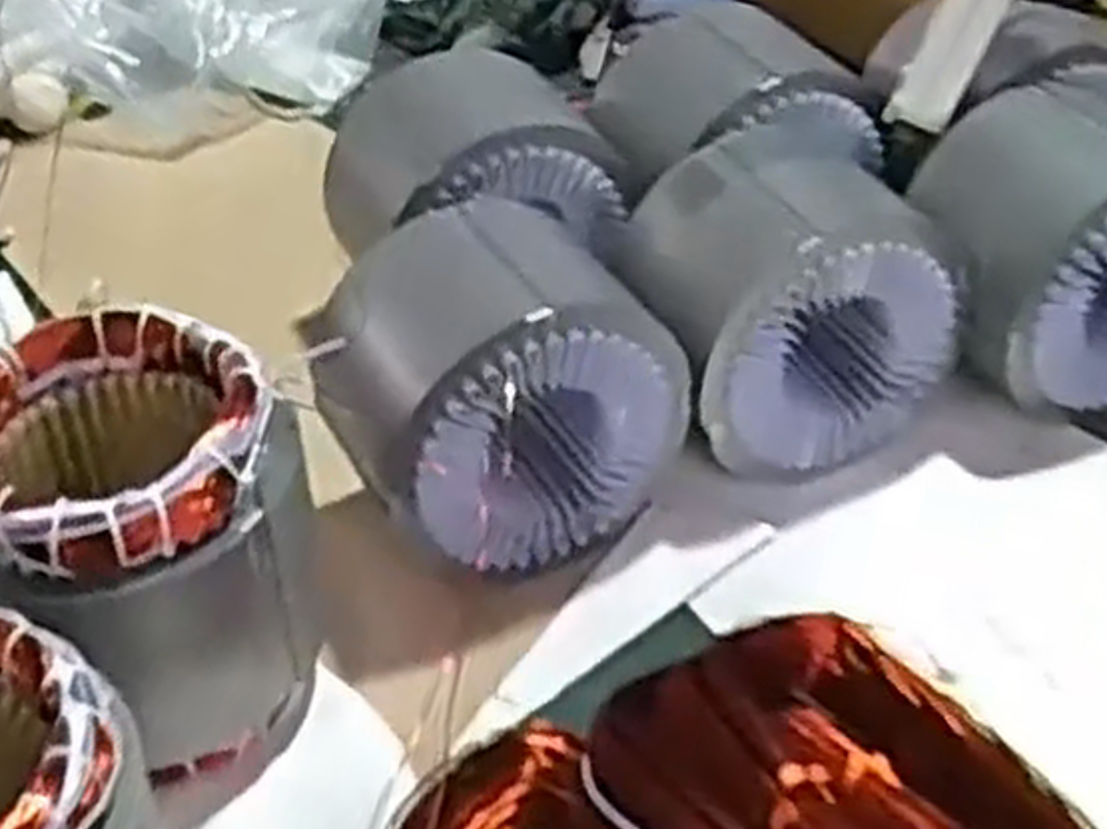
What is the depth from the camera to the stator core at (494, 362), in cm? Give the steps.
Edge pixels: (364, 251), (631, 521)
True size across the view ≈ 18.6 cm
Size in pixels = √((631 − 364)² + (521 − 251)²) = 380 px
Focal length ≈ 1560 px
Depth = focal length × true size ÷ size in pixels = 1560 × 18.6 ÷ 380 = 76.4 cm
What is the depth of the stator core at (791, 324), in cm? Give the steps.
Edge pixels: (723, 135), (878, 448)
True size across the view ≈ 18.3 cm
Size in pixels = √((878 − 723)² + (448 − 135)²) = 349 px
Depth = focal length × true size ÷ size in pixels = 1560 × 18.3 ÷ 349 = 81.8 cm
